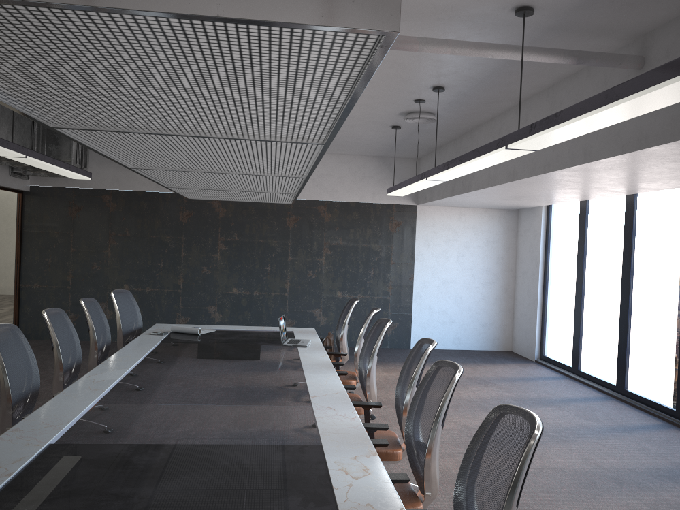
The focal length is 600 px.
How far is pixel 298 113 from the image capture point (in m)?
2.43

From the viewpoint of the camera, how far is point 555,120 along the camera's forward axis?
3207mm

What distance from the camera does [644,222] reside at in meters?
7.33

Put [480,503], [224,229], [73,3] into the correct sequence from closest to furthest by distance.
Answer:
1. [73,3]
2. [480,503]
3. [224,229]

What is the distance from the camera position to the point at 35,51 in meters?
1.75

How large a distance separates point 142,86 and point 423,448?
223cm

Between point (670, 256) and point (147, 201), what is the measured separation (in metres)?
7.76

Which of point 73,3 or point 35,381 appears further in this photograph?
point 35,381

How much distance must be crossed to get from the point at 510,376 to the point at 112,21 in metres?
8.12

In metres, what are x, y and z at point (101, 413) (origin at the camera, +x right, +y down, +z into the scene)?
(-1.39, 0.93, 3.52)

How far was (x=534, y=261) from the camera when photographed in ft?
33.2

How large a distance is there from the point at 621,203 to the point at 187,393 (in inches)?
245

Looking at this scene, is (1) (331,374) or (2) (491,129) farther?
(2) (491,129)

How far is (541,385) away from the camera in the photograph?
820 centimetres

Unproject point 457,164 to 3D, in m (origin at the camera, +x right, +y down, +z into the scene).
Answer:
(0.95, -0.73, 4.90)

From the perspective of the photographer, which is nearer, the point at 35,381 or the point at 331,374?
the point at 35,381

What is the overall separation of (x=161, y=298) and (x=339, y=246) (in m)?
3.14

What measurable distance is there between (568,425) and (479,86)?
360cm

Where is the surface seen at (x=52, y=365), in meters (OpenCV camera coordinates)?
(-3.87, 1.49, 8.13)

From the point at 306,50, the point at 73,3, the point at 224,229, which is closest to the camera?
the point at 73,3

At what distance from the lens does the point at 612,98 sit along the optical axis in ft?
8.78

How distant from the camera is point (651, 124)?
162 inches

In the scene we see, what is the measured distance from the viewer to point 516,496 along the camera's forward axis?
214cm
